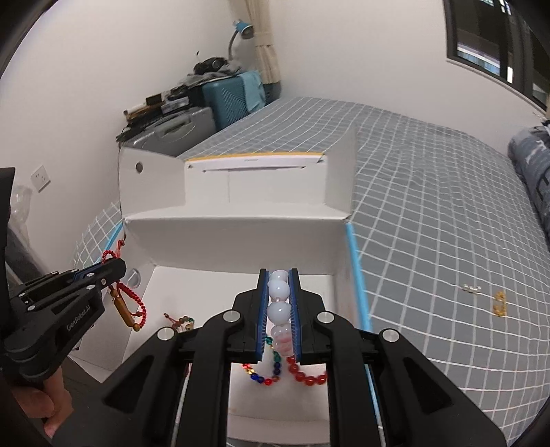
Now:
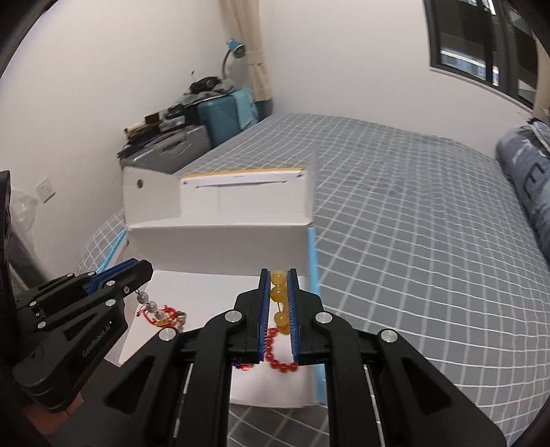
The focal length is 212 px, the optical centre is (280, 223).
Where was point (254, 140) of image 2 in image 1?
[262, 123]
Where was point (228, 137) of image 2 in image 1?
[234, 119]
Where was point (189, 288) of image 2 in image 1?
[196, 288]
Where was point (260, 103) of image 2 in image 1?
[268, 86]
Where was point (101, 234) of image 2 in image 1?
[97, 224]
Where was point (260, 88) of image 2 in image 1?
[269, 70]
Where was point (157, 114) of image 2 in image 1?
[159, 95]
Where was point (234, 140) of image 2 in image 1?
[241, 123]
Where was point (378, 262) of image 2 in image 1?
[406, 260]
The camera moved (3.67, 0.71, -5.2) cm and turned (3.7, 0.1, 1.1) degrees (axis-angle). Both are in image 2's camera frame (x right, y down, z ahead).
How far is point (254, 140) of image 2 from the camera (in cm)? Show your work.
Same point in image 1: (262, 123)
Lens distortion: too large to triangulate
Depth ≈ 98.7 cm
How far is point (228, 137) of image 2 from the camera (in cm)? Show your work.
Same point in image 1: (234, 119)
Lens distortion: too large to triangulate
Depth ≈ 108.1 cm
